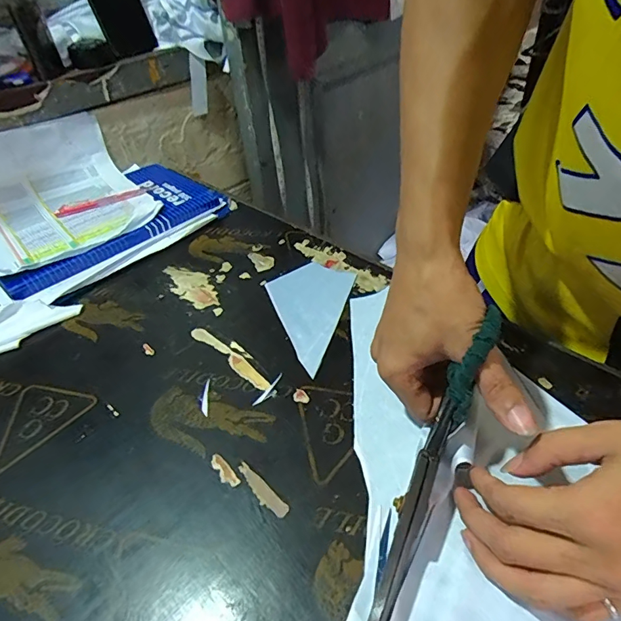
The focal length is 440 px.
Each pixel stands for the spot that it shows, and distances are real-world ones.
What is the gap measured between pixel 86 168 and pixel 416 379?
62.0 cm

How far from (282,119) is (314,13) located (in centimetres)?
17.5

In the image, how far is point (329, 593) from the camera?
10.59 inches

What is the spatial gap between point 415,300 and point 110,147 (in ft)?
2.03

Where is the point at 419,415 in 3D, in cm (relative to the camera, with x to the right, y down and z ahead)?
(8.0, 7.7, 32.3)

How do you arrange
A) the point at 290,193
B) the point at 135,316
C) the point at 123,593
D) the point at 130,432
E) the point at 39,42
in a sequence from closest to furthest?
1. the point at 123,593
2. the point at 130,432
3. the point at 135,316
4. the point at 39,42
5. the point at 290,193

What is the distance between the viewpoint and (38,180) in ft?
2.09

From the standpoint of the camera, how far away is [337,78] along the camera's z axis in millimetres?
882

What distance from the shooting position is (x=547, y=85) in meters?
0.36

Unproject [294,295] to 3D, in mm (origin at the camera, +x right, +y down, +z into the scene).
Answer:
(-18, -17, 489)

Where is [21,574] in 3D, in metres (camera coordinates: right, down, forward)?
(-0.191, 0.175, 0.291)

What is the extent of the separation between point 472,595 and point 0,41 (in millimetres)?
825

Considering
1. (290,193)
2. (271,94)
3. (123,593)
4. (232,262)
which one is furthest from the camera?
(290,193)

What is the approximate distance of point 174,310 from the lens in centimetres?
48.6

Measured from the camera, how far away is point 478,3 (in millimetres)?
269

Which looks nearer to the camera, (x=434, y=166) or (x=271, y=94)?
(x=434, y=166)

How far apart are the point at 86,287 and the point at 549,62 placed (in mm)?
521

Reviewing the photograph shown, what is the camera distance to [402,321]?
12.17 inches

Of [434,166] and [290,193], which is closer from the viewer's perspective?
[434,166]

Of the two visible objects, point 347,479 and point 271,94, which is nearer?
point 347,479

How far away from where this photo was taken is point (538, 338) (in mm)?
450

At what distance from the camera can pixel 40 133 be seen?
0.62 meters

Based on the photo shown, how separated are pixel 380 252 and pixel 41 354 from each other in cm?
97.0
